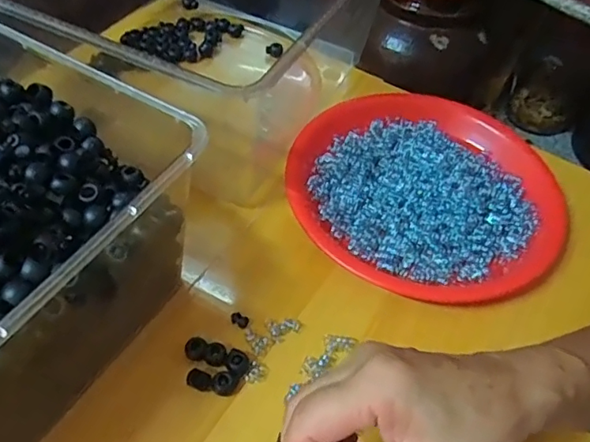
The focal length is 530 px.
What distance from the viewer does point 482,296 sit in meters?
0.392

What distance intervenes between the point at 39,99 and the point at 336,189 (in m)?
0.231

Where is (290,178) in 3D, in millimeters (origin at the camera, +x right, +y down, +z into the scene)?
(-4, -35, 443)

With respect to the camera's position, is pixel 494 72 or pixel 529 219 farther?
pixel 494 72

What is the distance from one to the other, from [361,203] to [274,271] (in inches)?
3.63

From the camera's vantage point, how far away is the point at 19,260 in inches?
10.02

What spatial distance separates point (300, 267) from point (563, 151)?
43.91 inches

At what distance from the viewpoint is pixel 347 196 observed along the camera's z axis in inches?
17.54

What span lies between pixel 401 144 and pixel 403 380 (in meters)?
0.304

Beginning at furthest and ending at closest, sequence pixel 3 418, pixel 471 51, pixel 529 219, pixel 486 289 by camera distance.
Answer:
pixel 471 51
pixel 529 219
pixel 486 289
pixel 3 418

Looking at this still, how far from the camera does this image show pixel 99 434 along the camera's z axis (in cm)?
34.0

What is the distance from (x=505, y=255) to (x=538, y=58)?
0.898 metres

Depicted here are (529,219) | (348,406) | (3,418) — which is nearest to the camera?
(348,406)

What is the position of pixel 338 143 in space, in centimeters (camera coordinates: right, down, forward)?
(4.0, -7.2, 49.4)

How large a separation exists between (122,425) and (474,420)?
0.228m

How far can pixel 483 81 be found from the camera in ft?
4.019

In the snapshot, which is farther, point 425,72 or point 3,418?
point 425,72

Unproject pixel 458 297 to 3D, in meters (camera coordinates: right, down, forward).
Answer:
(0.120, 0.057, 0.392)

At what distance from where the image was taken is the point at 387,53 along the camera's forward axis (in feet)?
3.478

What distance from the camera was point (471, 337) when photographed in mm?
568

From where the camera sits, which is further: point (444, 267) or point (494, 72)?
point (494, 72)

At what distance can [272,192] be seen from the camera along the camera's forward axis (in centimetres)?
45.8

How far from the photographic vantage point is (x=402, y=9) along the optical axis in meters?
1.019
